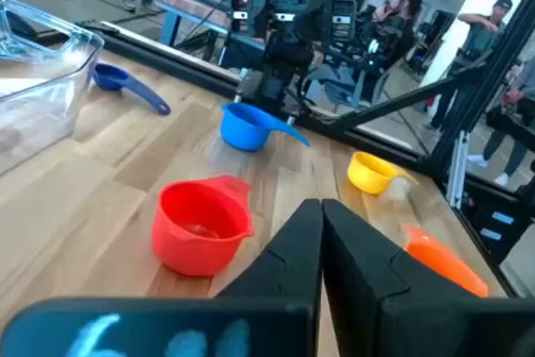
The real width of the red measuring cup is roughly 7.9 cm.
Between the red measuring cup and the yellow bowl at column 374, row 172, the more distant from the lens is the yellow bowl.
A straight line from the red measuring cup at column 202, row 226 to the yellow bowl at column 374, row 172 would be 31.2 cm long.
